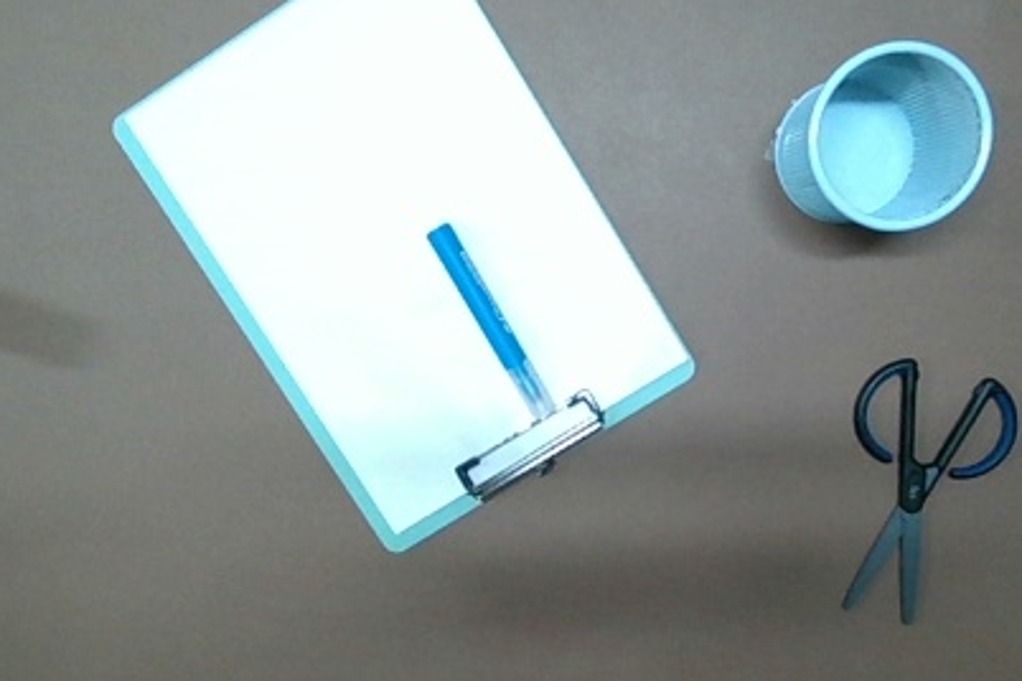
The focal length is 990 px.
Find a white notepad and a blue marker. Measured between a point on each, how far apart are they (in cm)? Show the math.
White notepad: pixel (369, 118), depth ~ 57.5 cm
Blue marker: pixel (443, 237), depth ~ 56.9 cm
Offset across the image ~ 8.4 cm
Depth offset = 57.5 - 56.9 = 0.6 cm
Total distance = sqrt(offset across the image**2 + depth offset**2) = sqrt(8.4**2 + 0.6**2) = 8.4 cm
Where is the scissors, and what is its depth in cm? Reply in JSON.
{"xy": [919, 478], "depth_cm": 59.8}
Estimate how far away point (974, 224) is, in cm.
57.8
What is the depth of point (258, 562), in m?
0.619
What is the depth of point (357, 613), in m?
0.622
